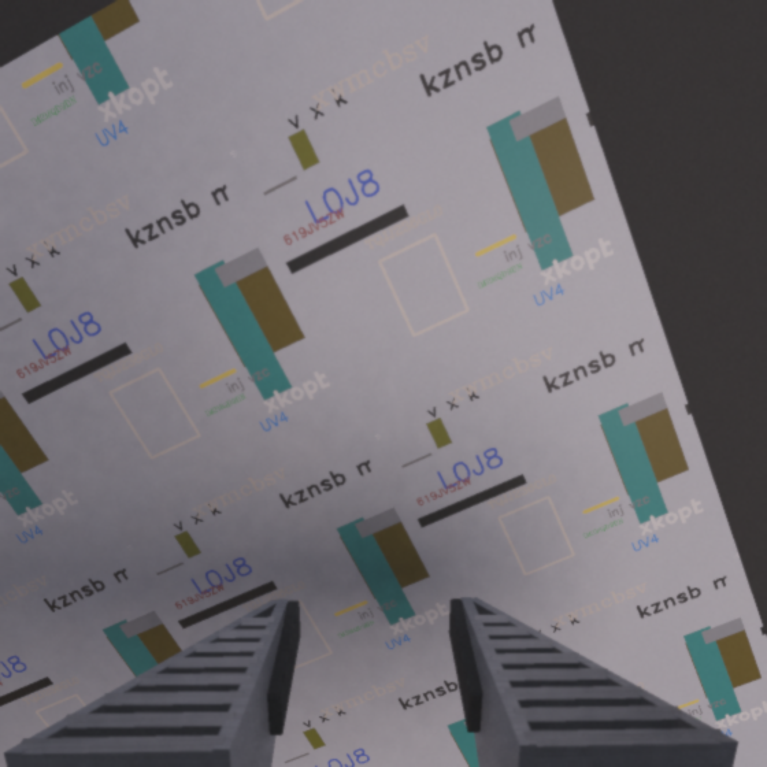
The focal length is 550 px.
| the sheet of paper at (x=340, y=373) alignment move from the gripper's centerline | Left 8 millimeters, up 47 millimeters |
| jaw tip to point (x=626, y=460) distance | 69 millimeters |
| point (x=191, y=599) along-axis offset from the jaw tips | 22 millimeters |
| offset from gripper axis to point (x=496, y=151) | Right 25 millimeters, up 94 millimeters |
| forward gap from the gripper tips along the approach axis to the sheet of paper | 22 millimeters |
